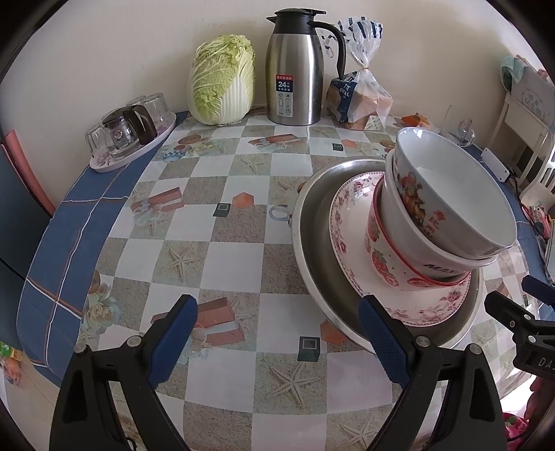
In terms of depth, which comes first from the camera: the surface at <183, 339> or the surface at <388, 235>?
the surface at <183, 339>

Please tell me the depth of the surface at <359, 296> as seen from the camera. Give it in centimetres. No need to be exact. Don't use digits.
fifteen centimetres

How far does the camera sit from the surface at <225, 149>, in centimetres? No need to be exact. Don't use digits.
thirty-seven centimetres

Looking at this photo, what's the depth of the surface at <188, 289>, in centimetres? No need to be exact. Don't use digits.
twenty-two centimetres

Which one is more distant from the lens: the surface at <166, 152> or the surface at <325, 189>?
the surface at <166, 152>

